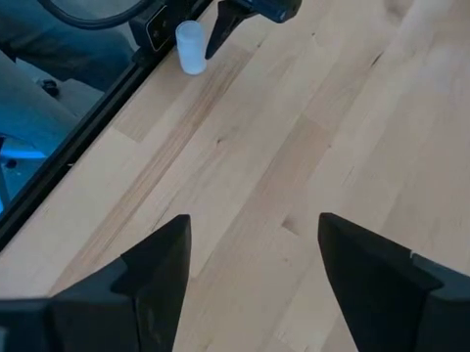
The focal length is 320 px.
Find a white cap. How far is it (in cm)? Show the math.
Position in the image: (189, 30)
Edge pixels: (189, 20), (192, 74)
Apparent size = √((192 - 189)² + (74 - 20)²) = 54 px
Physical size ≈ 6.4 cm
Depth = focal length × physical size / apparent size = 320 × 6.4 / 54 = 37.9 cm
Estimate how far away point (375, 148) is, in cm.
37.6
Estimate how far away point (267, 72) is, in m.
0.409
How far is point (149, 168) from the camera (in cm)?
37.0
